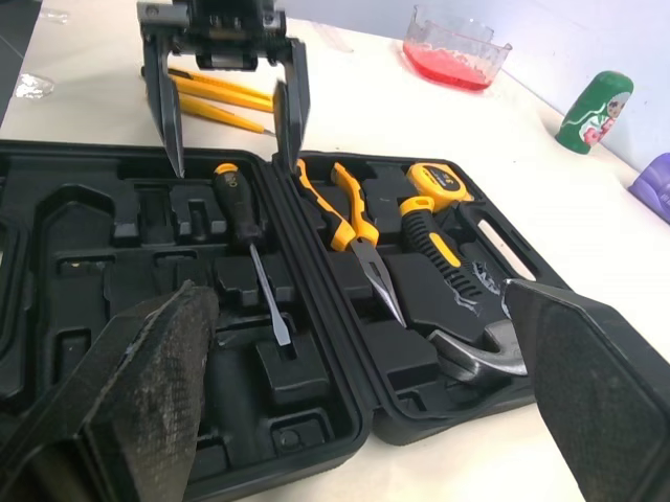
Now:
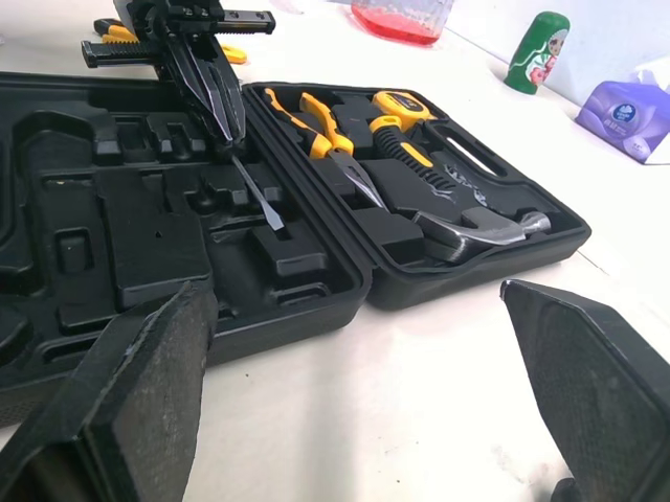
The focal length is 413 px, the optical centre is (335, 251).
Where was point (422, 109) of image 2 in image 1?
[459, 187]
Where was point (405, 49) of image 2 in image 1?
[453, 96]
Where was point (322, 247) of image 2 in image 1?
[326, 371]
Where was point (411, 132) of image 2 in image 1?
[443, 216]
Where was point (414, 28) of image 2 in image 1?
[464, 74]
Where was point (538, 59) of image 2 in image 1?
[594, 119]
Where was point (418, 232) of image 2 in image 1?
[431, 355]
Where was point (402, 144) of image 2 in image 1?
[431, 235]
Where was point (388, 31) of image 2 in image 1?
[438, 76]
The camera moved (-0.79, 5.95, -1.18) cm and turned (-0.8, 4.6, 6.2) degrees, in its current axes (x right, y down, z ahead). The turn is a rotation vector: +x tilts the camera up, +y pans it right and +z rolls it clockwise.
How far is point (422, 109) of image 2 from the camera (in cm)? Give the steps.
Same point in image 1: (459, 187)
Lens distortion: small
With the camera's turn undone = (459, 187) rotated by (0.8, -4.6, -6.2) degrees = (416, 171)
Shift in y = 171 - 109 = 62 px
Pixels from centre = 171 - 251 = -80 px
Depth = (focal length × move down - pixels from centre × move ahead) / shift = (413 × 5.95 - (-80) × (-1.18)) / 62 = (2457.35 - 94.4) / 62 = 2362.95 / 62 = 38.1 cm
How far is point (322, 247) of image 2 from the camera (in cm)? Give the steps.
Same point in image 1: (326, 371)
Lens distortion: small
With the camera's turn undone = (326, 371) rotated by (0.8, -4.6, -6.2) degrees = (306, 367)
Shift in y = 367 - 247 = 120 px
Pixels from centre = 367 - 251 = 116 px
Depth = (focal length × move down - pixels from centre × move ahead) / shift = (413 × 5.95 - 116 × (-1.18)) / 120 = (2457.35 - (-136.88)) / 120 = 2594.23 / 120 = 21.6 cm
